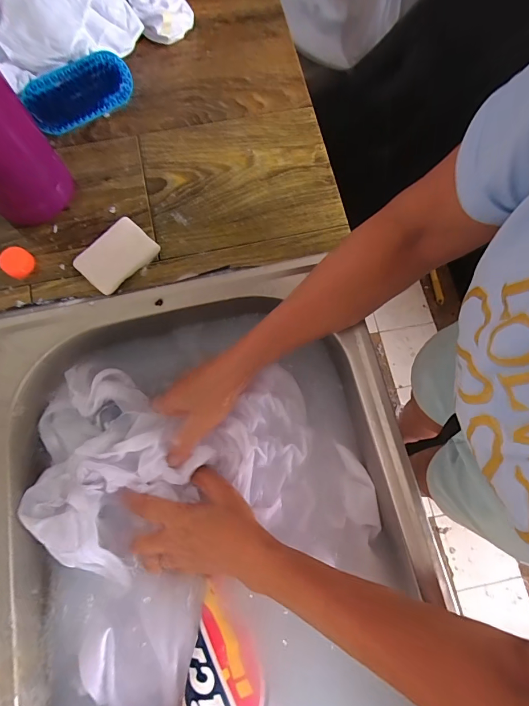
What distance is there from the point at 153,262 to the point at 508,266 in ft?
1.081

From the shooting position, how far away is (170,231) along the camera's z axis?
41.2cm

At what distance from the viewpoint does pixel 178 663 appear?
0.339 meters

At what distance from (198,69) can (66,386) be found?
43.3cm

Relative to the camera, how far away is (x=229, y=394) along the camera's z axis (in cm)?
36.5

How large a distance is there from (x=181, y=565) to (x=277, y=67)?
601 millimetres

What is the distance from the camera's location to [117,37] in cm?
44.7

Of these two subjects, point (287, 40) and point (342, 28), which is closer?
point (287, 40)

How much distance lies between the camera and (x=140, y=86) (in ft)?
1.531

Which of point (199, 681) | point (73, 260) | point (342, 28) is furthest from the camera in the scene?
point (342, 28)

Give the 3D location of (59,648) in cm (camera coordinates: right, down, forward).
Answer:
(-18.9, 27.2, 33.7)

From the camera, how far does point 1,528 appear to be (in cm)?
33.2

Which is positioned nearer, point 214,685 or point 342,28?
point 214,685

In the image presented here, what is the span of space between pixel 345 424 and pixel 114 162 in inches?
16.04

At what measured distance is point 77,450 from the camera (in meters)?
0.368

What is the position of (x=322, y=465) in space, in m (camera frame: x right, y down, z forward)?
(0.063, 0.121, 0.396)

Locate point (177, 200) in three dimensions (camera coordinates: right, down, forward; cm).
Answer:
(-10.1, -17.6, 42.3)

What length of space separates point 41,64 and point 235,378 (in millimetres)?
447

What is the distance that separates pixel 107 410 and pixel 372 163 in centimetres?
67.1

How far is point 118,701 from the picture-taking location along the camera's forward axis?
0.334 metres

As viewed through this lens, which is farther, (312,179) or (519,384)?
(312,179)

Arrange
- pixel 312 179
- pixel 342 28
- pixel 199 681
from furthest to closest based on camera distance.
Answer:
pixel 342 28
pixel 312 179
pixel 199 681

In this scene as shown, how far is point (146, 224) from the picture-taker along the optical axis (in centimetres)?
41.4
